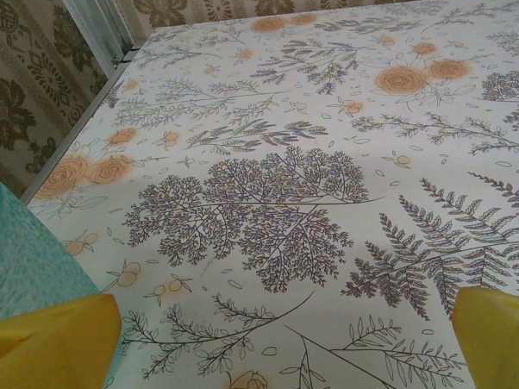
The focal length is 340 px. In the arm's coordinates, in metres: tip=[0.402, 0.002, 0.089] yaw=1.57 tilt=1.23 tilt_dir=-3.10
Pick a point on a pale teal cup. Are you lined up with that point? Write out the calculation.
Pale teal cup: at (34, 262)
Going straight down, the gripper lands at: (305, 378)
Offset right in the picture ≈ -0.085 m
Offset up in the picture ≈ 0.019 m
Picture right, in the arm's axes = (cos(yaw), sin(yaw)) = (cos(1.57), sin(1.57)) = (0.001, 1.000)
Picture up, in the arm's axes = (-sin(yaw), cos(yaw)) = (-1.000, 0.001)
Move = offset right · picture right + offset up · picture up = -0.085 · (0.001, 1.000) + 0.019 · (-1.000, 0.001) = (-0.019, -0.085) m
Target = tip + move = (0.402, 0.002) + (-0.019, -0.085) = (0.383, -0.083) m
Length of the move = √((-0.019)² + (-0.085)²) = 0.087 m
Lined up (within 0.02 m)? 0.087 ≥ 0.02, so no
